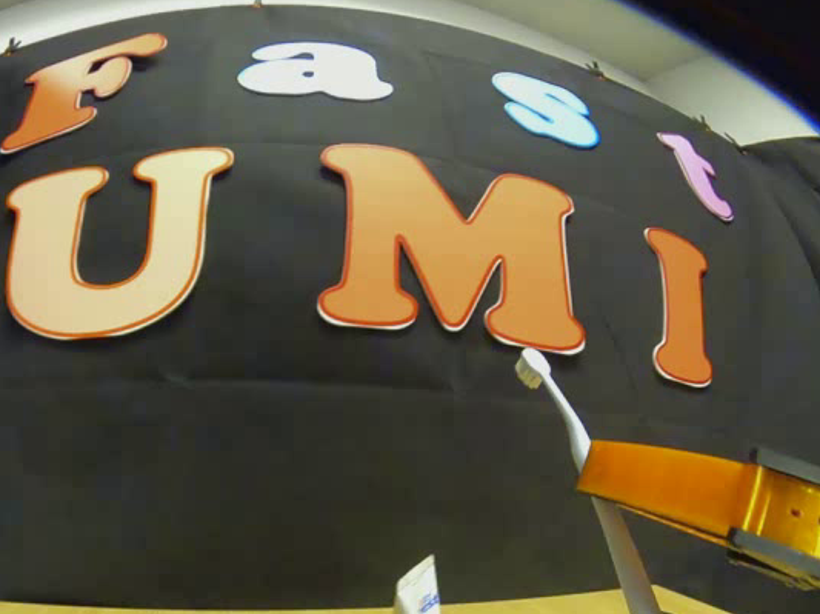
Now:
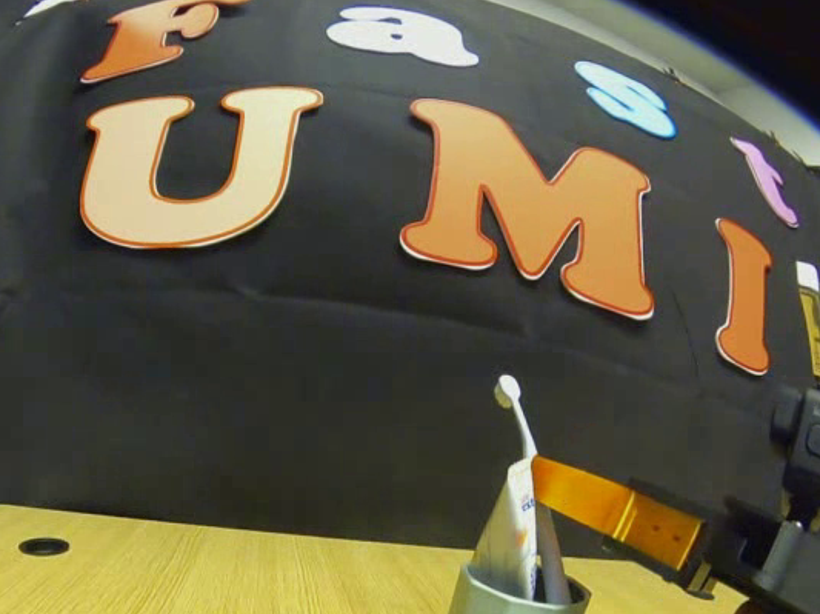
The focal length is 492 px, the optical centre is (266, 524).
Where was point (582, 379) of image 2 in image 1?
[512, 428]
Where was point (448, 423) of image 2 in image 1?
[382, 492]
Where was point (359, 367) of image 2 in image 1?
[288, 443]
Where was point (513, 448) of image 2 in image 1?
[448, 511]
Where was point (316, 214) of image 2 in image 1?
[234, 289]
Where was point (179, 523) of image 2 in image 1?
[134, 607]
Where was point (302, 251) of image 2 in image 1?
[223, 330]
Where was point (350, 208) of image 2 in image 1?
[266, 278]
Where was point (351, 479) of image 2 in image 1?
[294, 552]
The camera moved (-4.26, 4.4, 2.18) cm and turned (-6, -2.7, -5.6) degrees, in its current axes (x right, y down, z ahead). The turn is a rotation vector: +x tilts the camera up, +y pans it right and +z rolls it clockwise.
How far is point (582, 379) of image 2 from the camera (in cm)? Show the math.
Match in image 1: (512, 428)
Lens distortion: too large to triangulate
Depth ≈ 53.6 cm
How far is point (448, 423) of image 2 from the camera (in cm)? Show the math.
Match in image 1: (382, 492)
Lens distortion: too large to triangulate
Depth ≈ 57.5 cm
